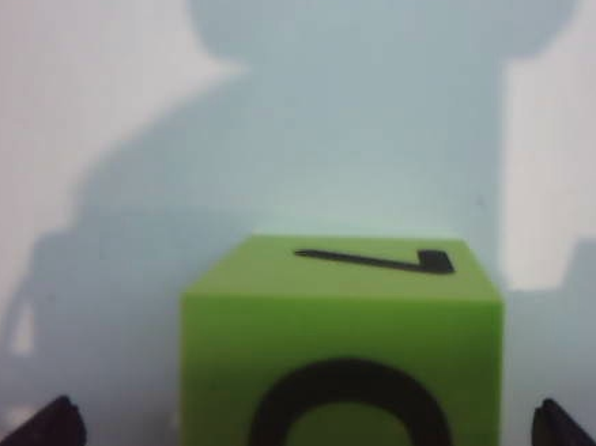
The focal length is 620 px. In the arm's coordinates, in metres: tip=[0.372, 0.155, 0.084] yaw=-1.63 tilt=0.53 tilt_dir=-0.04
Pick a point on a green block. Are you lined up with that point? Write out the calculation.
Green block: pixel (340, 389)
Spot straight below the gripper: (310, 422)
Error right in the image ≈ 0.005 m
Error up in the image ≈ 0.005 m
Image right, in the arm's axes = (cos(yaw), sin(yaw)) = (cos(-1.63), sin(-1.63)) = (-0.059, -0.998)
Image up, in the arm's axes = (-sin(yaw), cos(yaw)) = (0.998, -0.059)
Move = error right * image right + error up * image up = 0.005 * (-0.059, -0.998) + 0.005 * (0.998, -0.059) = (0.005, -0.005) m
Target = tip + move = (0.372, 0.155) + (0.005, -0.005) = (0.377, 0.150) m
Length of the move = sqrt(0.005^2 + (-0.005)^2) = 0.007 m
Lined up (within 0.02 m)? 0.007 < 0.02, so yes
